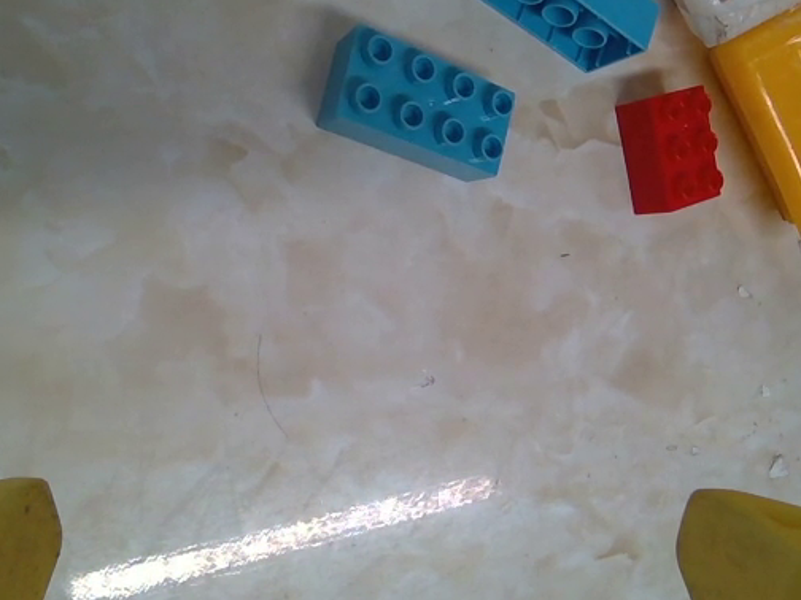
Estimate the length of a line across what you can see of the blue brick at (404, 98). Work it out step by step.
Actual span ≈ 6.5 cm
Endpoints: (329, 71), (505, 136)
Apparent span = sqrt((505 - 329)^2 + (136 - 71)^2) = 188 px
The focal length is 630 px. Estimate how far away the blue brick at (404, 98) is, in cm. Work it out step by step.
Distance from the camera = focal length * actual span / apparent span = 630 * 6.5 / 188 = 21.8 cm
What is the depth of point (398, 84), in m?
0.204
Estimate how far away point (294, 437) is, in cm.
21.7
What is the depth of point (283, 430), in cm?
21.5
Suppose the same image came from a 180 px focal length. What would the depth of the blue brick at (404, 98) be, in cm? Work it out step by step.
Distance from the camera = focal length * actual span / apparent span = 180 * 6.5 / 188 = 6.2 cm
